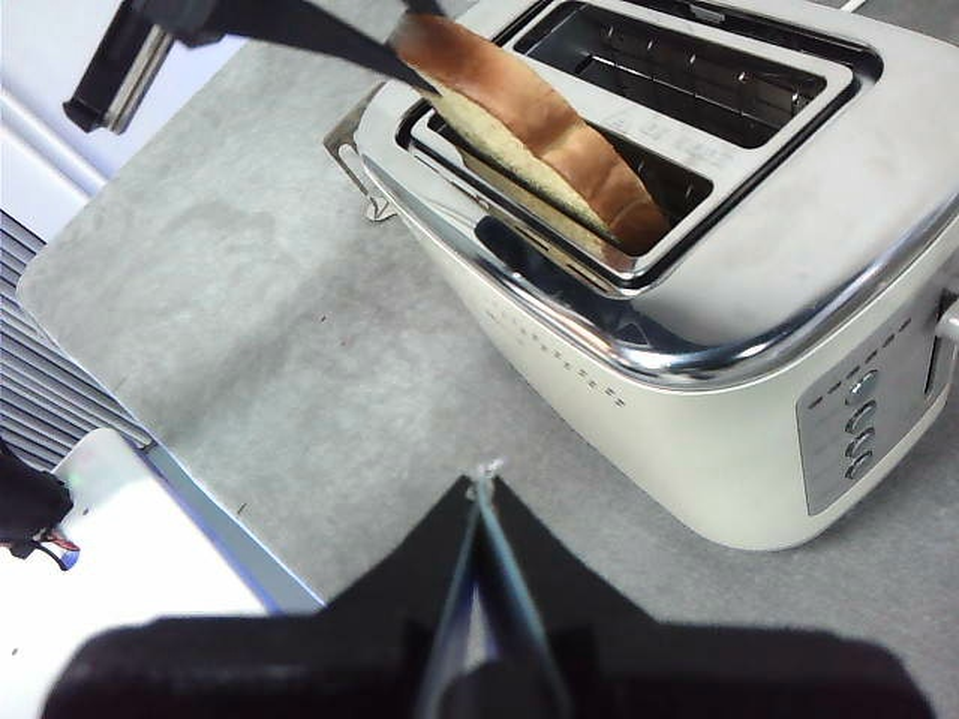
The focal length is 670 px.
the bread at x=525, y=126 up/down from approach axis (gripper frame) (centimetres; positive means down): -6
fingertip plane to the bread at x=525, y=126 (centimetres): 10
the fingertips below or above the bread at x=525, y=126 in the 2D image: below
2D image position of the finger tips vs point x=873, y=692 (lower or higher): higher
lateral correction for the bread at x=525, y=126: right
